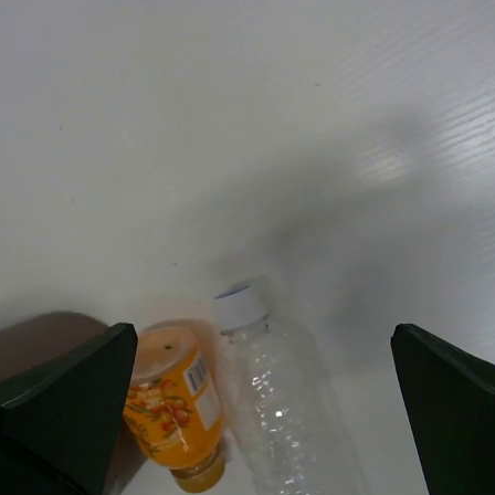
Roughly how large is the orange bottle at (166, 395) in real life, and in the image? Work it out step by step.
True span ≈ 12.4 cm
Edges: (143, 332), (202, 491)
Apparent span = sqrt((202 - 143)^2 + (491 - 332)^2) = 170 px
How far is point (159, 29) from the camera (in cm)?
28.2
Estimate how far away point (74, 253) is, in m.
0.34
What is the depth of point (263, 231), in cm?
29.2
